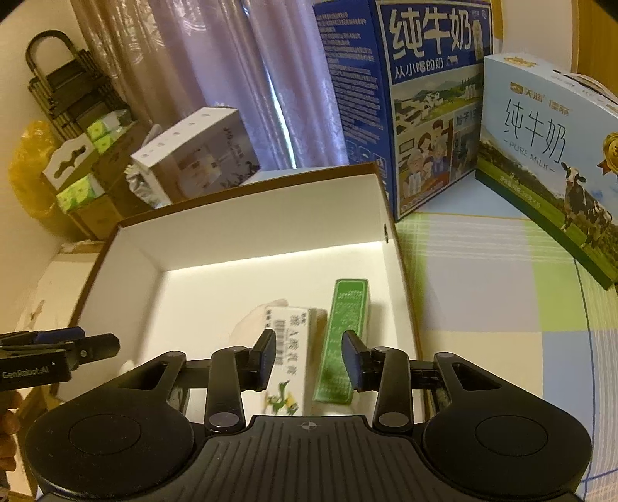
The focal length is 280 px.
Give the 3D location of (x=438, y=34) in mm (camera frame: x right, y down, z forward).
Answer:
(136, -242, 205)

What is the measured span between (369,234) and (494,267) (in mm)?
160

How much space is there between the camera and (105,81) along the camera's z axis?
1.166 m

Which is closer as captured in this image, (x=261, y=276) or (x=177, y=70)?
(x=261, y=276)

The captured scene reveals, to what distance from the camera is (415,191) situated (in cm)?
34.9

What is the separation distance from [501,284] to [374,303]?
6.05 inches

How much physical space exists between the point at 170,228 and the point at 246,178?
0.718 ft

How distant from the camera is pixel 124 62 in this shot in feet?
3.518

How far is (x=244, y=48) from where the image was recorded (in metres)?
0.968

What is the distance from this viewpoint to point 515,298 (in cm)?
26.3

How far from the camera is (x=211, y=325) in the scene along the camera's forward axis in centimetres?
33.6

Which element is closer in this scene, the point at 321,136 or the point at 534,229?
the point at 534,229

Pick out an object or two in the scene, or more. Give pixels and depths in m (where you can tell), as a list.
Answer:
- green carton (349, 310): 0.245 m
- barcode (280, 339)

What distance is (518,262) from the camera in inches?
11.29

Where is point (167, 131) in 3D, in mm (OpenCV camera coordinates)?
(-264, -253, 452)

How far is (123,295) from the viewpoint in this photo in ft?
1.079

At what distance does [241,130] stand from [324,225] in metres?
0.262

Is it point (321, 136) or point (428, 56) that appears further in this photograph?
point (321, 136)
